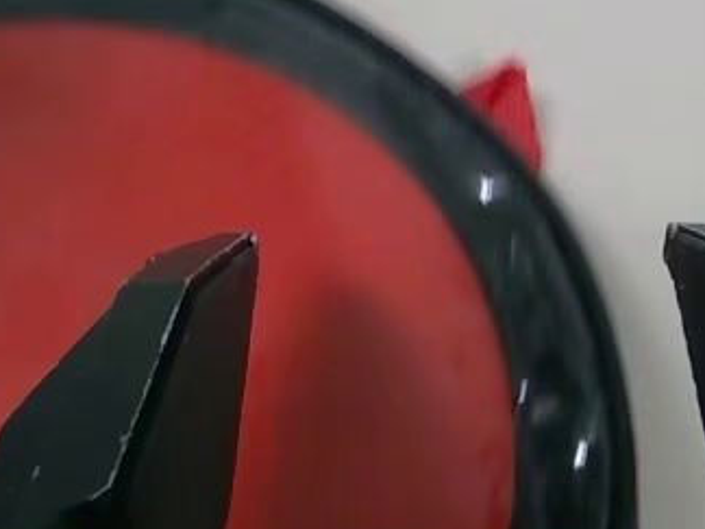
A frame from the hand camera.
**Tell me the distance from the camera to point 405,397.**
The camera's distance to point 405,397 comes out to 0.123 m.

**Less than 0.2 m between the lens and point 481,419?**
Yes.

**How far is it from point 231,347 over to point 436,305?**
A straight line from point 231,347 to point 436,305 would be 0.047 m long.

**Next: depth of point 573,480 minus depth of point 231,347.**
Along the optical axis, point 573,480 lies beyond point 231,347 by 0.031 m.

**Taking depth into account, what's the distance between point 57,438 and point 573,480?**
A string stretched from point 57,438 to point 573,480 would measure 0.080 m.

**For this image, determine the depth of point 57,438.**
The scene depth at point 57,438 is 0.065 m.

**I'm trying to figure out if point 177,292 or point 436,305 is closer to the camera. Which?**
Comparing point 177,292 with point 436,305, the nearer to the camera is point 177,292.

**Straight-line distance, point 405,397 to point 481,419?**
As the crow flies, point 405,397 to point 481,419 is 0.011 m.

